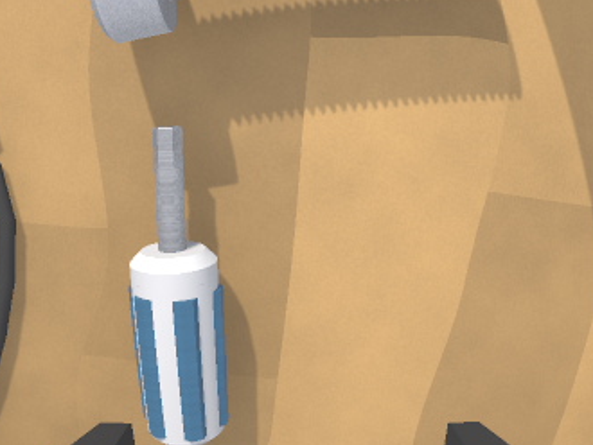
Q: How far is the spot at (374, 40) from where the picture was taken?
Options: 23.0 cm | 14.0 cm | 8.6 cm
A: 14.0 cm
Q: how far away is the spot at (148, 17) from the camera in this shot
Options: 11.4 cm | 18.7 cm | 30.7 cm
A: 11.4 cm
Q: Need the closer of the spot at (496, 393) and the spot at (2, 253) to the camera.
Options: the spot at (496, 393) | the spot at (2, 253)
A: the spot at (2, 253)
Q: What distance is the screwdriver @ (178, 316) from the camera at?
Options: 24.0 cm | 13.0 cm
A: 13.0 cm
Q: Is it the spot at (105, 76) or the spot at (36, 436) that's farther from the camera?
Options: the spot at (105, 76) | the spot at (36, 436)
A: the spot at (36, 436)
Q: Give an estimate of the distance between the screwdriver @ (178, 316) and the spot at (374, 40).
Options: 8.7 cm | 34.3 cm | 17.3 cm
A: 8.7 cm
